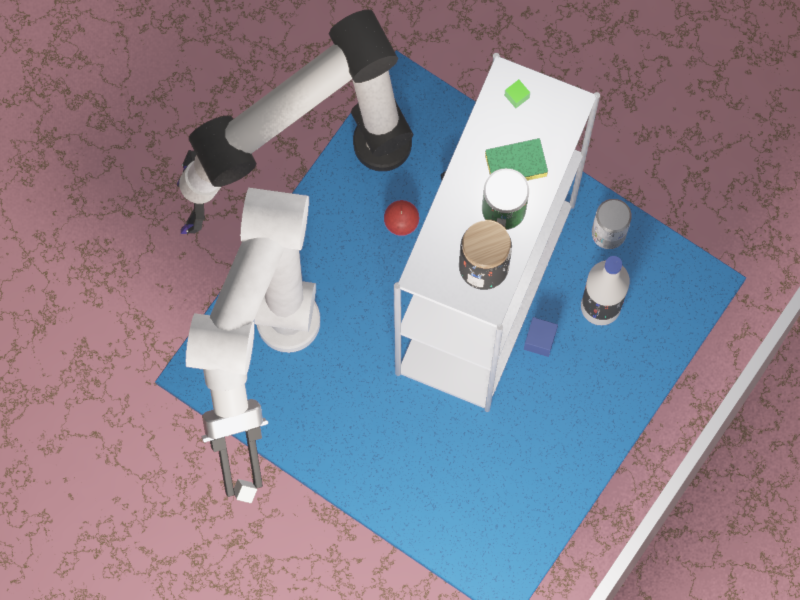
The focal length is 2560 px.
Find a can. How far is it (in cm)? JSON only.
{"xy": [611, 223], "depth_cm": 475.3}
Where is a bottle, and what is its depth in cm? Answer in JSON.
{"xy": [605, 291], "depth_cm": 463.0}
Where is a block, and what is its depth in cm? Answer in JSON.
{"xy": [517, 93], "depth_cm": 422.9}
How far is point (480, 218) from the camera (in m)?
4.207
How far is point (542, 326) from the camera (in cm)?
477.2
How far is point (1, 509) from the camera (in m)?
5.370
